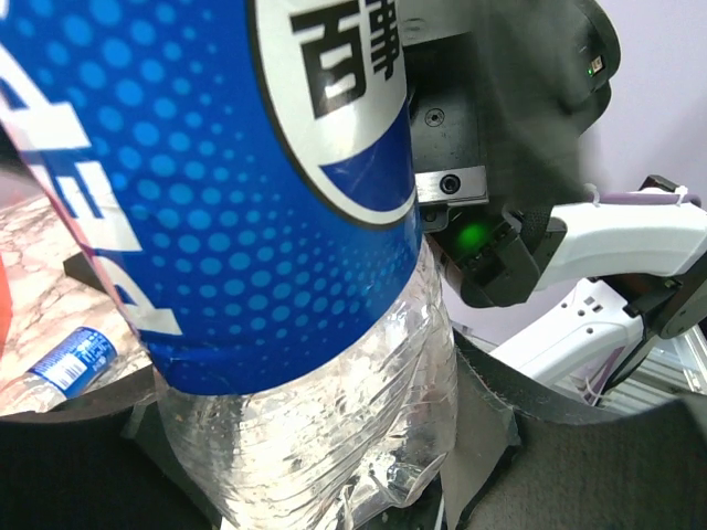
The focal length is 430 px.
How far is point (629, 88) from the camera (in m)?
0.508
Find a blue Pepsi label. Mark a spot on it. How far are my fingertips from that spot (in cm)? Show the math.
Where the fingertips would meet: at (337, 325), depth ≈ 14.9 cm
Blue Pepsi label: at (84, 353), depth ≈ 49.4 cm
Forward = object depth − fingertip depth = 49.4 − 14.9 = 34.5 cm
Right of the fingertips ≈ -30.7 cm
Down from the fingertips ≈ 7.7 cm
Distance = √(forward² + right² + down²) = √(34.5² + (-30.7)² + 7.7²) = 46.8 cm
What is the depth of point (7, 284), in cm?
56.1
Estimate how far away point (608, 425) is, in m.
0.033
